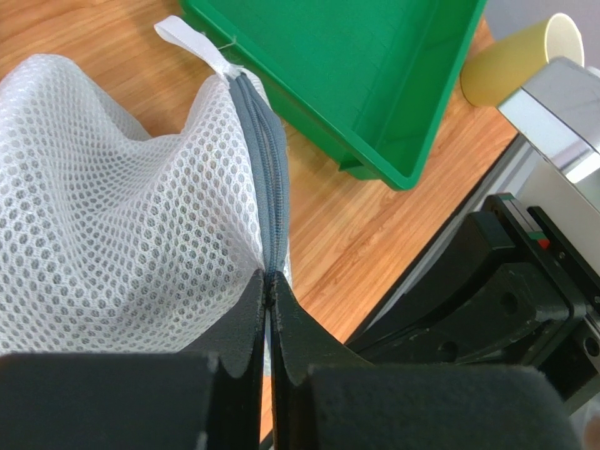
closer to viewer the matte yellow cup at 523,57 vs the surface at 422,282:
The surface at 422,282
lens-to-surface at 216,144 distance:
6 inches
farther target (the surface at 405,182, the surface at 92,330):
The surface at 405,182
closer: the surface at 254,53 or the surface at 581,74:
The surface at 581,74
3D distance between the matte yellow cup at 523,57 and the surface at 527,105:
15 inches
